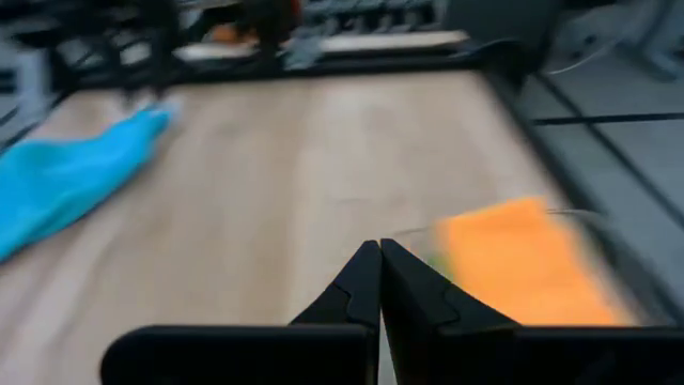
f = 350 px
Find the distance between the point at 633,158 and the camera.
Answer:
1745 mm
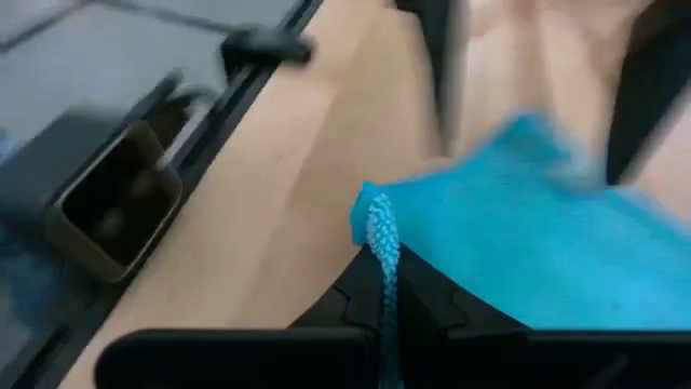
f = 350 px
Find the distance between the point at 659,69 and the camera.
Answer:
104 mm
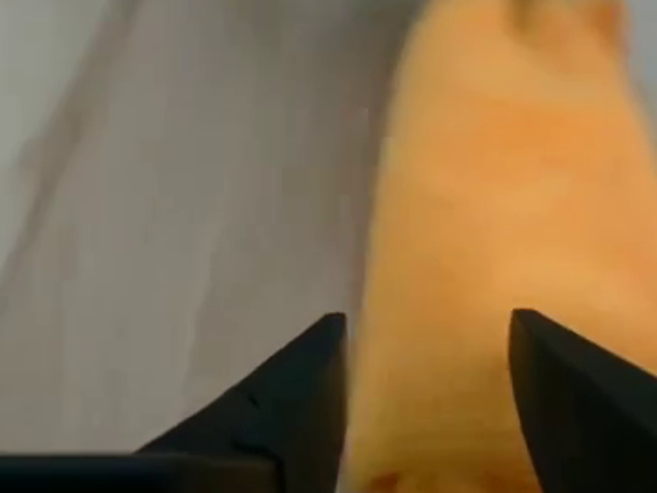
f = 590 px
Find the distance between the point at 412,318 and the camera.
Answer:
124 mm
